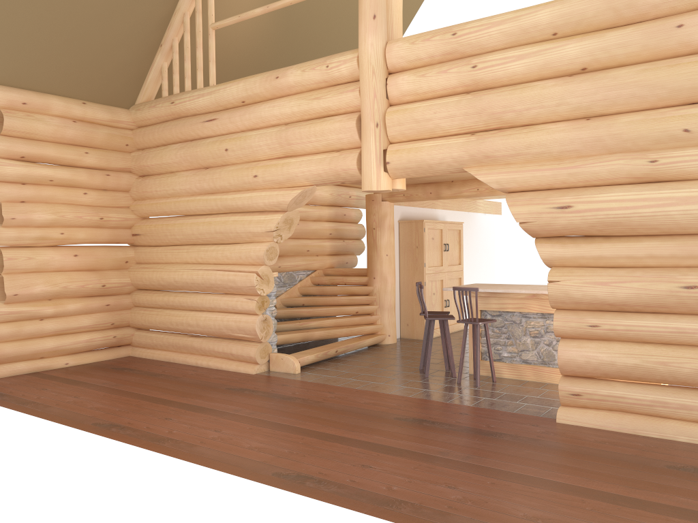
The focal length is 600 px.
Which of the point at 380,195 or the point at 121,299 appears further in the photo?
the point at 380,195

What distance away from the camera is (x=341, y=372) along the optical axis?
358 inches

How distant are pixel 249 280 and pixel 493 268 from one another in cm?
922

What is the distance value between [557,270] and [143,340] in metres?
7.32

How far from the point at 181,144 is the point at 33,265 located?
299 cm

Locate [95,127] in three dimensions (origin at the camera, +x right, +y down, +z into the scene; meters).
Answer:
(-4.27, -2.27, 10.20)

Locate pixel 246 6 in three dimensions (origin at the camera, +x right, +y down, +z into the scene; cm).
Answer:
(-186, -463, 1096)

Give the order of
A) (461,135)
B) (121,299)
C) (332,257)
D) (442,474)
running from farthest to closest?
(332,257), (121,299), (461,135), (442,474)

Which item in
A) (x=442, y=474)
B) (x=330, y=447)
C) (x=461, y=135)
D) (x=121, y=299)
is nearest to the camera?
(x=442, y=474)

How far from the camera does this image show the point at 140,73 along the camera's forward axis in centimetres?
1044

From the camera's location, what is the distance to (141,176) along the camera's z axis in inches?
427

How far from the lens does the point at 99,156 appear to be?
33.5 ft

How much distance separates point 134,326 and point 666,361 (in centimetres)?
854

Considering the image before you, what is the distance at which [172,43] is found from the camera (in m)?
10.3

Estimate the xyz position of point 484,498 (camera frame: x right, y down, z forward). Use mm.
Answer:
(1003, 1755, 4479)

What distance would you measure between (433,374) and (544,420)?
101 inches

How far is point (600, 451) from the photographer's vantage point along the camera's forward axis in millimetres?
5436

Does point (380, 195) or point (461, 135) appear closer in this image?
point (461, 135)

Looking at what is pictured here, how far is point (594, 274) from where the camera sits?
6194 millimetres

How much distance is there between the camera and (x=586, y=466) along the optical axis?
507 cm

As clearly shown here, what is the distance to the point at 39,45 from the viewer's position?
901 cm

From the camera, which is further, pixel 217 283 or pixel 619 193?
pixel 217 283

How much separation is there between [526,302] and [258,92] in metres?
4.90
